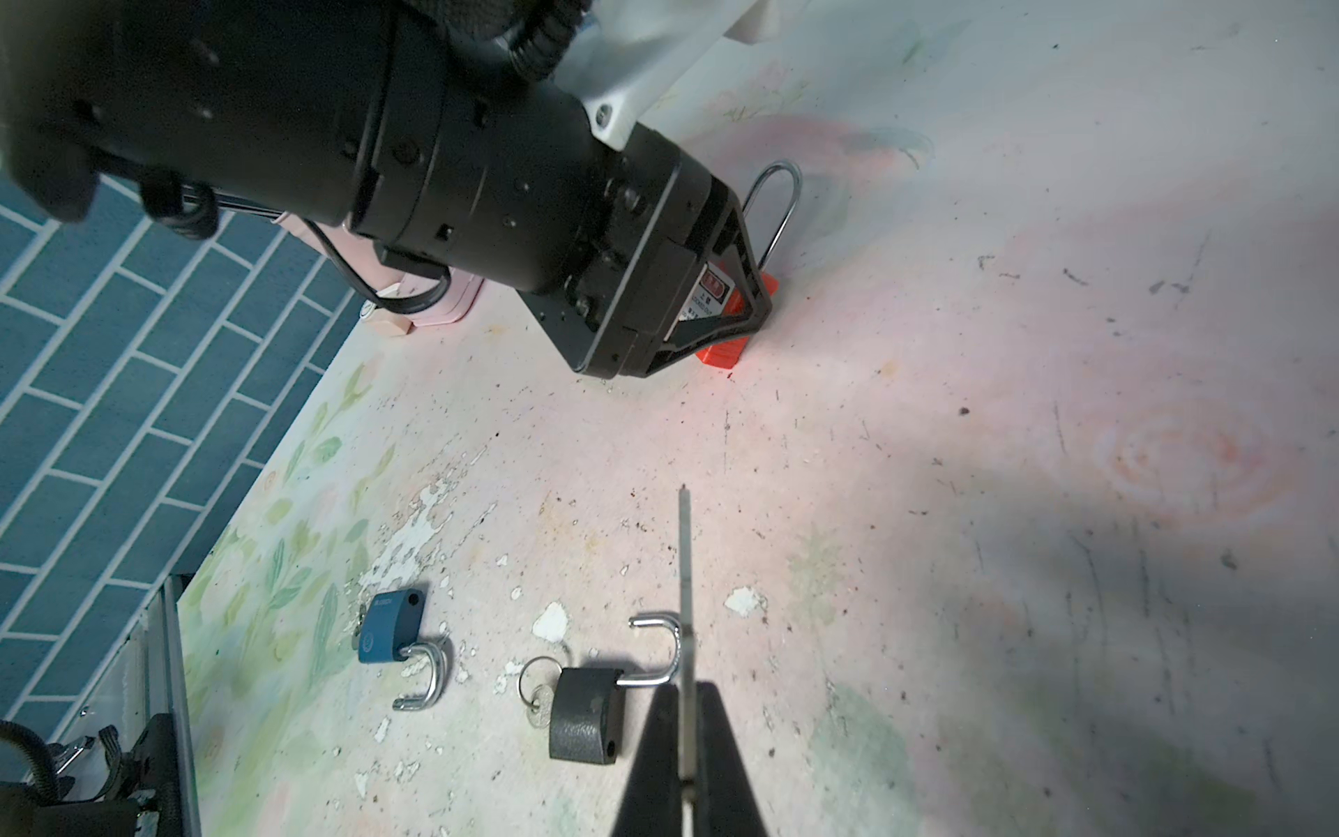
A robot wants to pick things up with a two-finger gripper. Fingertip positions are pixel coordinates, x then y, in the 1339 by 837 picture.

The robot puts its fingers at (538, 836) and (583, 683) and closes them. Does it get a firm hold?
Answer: No

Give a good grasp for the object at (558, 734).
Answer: [[548, 705], [643, 723]]

